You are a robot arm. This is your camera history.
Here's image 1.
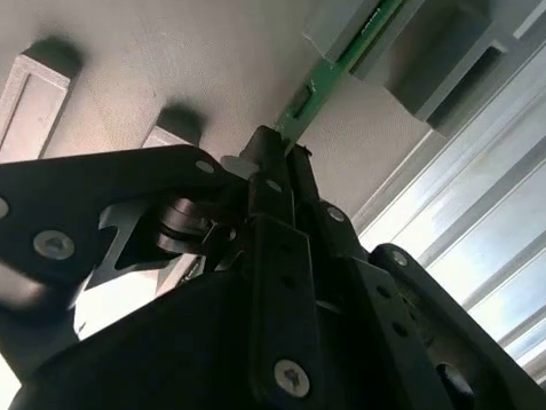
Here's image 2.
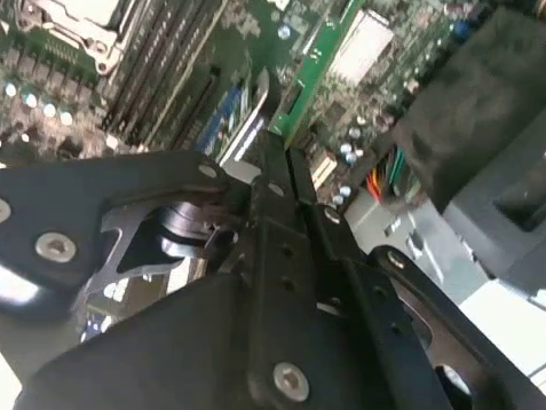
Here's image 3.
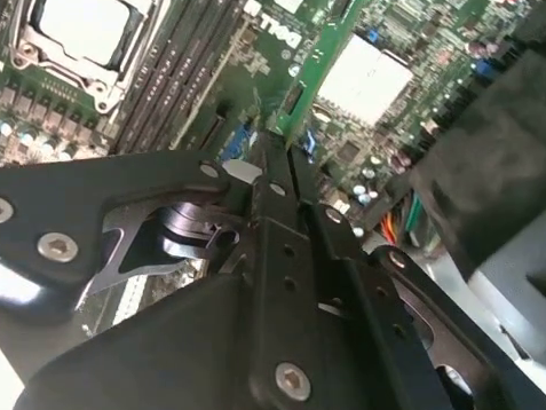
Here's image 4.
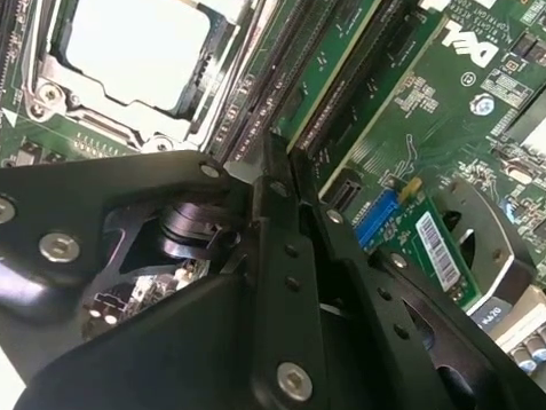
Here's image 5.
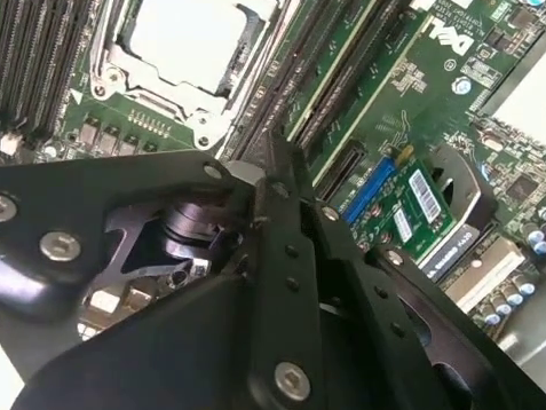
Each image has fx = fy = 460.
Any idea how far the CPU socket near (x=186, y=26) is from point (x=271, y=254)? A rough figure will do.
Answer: 14 centimetres.
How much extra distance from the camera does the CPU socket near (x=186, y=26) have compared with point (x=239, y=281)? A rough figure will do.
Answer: 10 centimetres.
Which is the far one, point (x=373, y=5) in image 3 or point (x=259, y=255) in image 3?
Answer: Point (x=373, y=5) in image 3.
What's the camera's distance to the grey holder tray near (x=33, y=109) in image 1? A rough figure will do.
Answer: 15 centimetres.
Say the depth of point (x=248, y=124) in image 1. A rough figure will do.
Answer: 17 centimetres.
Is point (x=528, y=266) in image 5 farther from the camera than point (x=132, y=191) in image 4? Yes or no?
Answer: Yes.
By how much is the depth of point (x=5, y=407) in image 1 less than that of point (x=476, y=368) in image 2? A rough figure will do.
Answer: 4 centimetres.
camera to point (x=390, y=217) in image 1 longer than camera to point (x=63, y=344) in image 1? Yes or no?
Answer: Yes.
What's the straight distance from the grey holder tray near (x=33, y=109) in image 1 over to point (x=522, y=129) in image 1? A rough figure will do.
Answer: 18 centimetres.
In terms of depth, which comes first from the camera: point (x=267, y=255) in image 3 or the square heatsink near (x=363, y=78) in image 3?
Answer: Point (x=267, y=255) in image 3.
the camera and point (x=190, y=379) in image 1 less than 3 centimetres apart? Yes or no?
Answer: No.
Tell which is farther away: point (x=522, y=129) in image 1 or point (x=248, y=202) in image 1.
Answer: Point (x=522, y=129) in image 1.
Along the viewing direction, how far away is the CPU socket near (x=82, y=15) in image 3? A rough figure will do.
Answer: 24 centimetres.
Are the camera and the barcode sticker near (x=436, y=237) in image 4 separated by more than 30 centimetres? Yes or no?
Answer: No.
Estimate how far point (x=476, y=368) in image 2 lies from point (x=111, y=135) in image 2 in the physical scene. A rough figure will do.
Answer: 27 centimetres.
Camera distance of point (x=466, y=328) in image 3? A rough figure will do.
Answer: 11 centimetres.
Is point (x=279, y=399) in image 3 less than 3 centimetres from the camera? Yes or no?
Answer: No.
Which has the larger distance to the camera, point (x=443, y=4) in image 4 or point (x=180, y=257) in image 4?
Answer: Point (x=443, y=4) in image 4.
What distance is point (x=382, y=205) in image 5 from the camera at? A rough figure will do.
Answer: 22 centimetres.
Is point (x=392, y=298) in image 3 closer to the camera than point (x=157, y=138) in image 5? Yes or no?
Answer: Yes.
